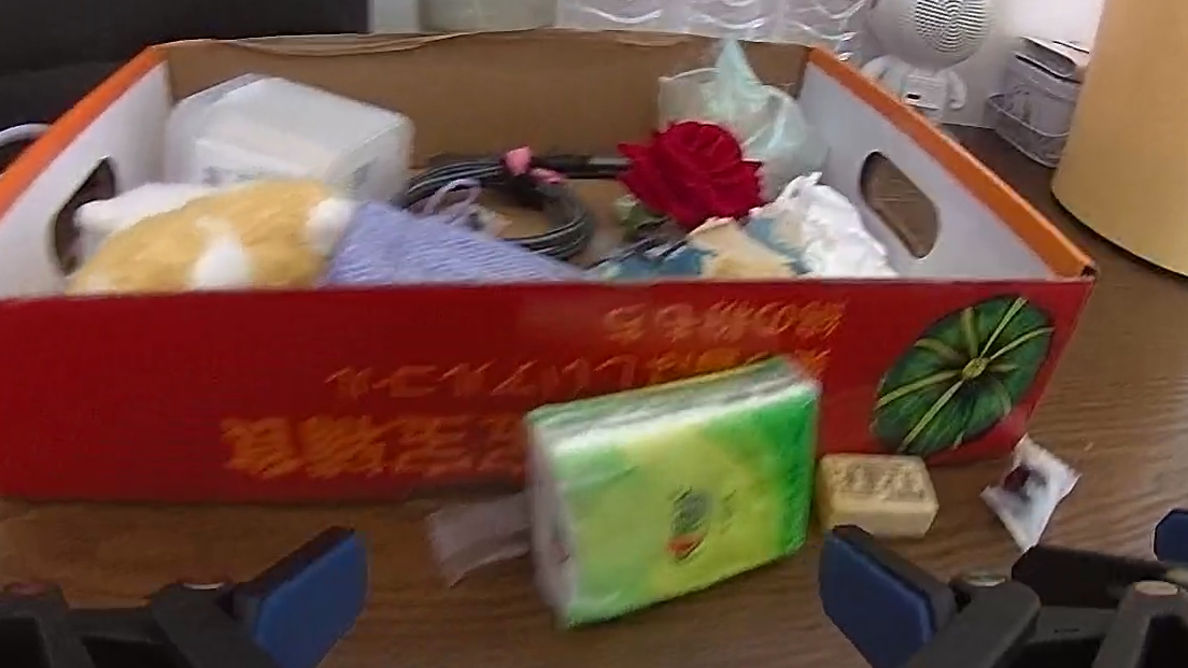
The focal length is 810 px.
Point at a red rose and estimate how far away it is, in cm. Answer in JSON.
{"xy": [691, 173], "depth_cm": 30.3}
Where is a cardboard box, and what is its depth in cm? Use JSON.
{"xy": [308, 392], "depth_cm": 17.9}
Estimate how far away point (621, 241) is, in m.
0.32
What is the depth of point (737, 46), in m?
0.35
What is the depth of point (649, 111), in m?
0.38
